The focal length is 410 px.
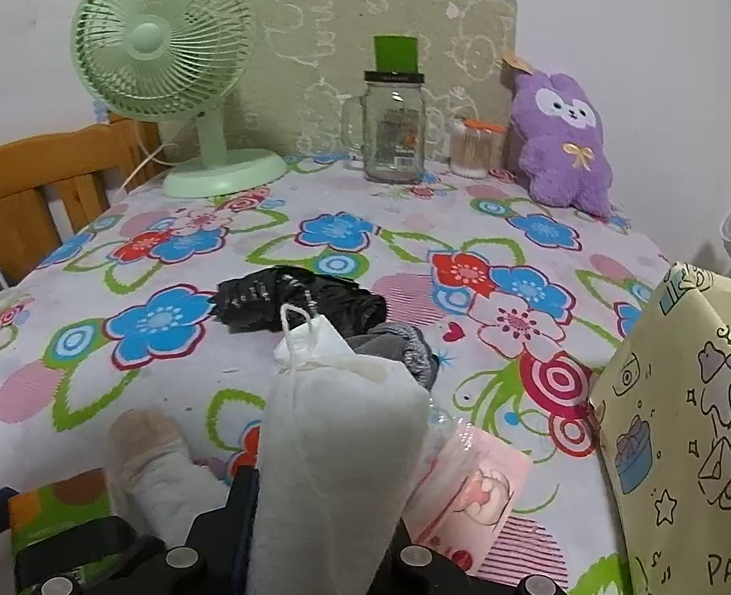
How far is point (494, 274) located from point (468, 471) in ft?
0.64

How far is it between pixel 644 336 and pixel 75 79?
82.4 centimetres

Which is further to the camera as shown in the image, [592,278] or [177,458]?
[592,278]

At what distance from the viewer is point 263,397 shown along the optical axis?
202 mm

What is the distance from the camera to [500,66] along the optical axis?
1.712 ft

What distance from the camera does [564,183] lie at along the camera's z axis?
458 mm

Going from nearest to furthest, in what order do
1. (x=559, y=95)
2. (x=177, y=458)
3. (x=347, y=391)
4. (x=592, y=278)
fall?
1. (x=347, y=391)
2. (x=177, y=458)
3. (x=592, y=278)
4. (x=559, y=95)

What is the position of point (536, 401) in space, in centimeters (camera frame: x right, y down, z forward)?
(9.5, 5.2, 20.7)

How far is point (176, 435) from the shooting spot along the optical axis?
159mm

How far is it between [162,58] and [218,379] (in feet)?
1.13

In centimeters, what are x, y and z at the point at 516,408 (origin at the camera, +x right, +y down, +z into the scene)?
(8.2, 5.5, 20.2)

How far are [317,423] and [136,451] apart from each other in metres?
0.14

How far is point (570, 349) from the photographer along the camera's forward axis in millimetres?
245

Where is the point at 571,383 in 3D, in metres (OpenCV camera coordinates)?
(0.124, 0.045, 0.219)

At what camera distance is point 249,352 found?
231mm

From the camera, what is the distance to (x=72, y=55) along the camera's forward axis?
12.73 inches

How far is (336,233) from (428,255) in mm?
86

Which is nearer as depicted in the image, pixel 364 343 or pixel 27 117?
pixel 364 343

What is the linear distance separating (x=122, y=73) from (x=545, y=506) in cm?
50.9

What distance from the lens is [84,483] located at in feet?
0.40

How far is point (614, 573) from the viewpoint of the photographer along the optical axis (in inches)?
4.88

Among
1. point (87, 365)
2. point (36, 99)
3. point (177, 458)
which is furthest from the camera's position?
point (36, 99)

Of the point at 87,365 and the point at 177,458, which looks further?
the point at 87,365
